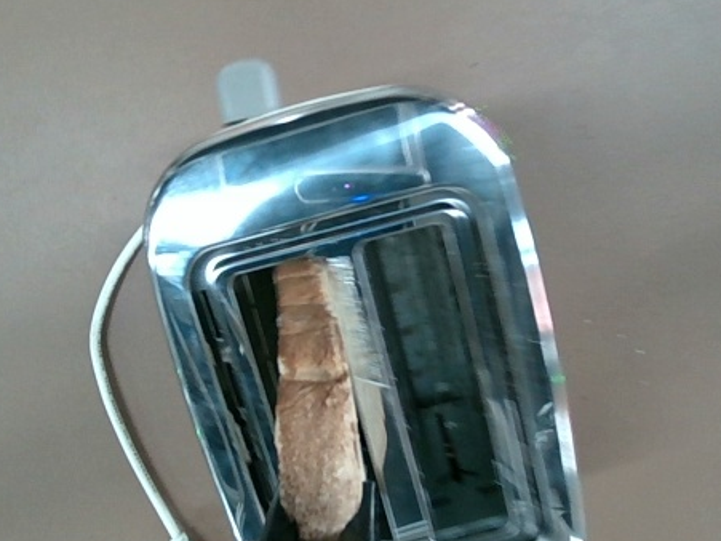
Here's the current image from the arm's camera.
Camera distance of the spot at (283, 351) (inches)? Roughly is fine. The spot at (283, 351) sits 7 inches from the camera.
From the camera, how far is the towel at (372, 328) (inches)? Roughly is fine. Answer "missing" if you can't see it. missing
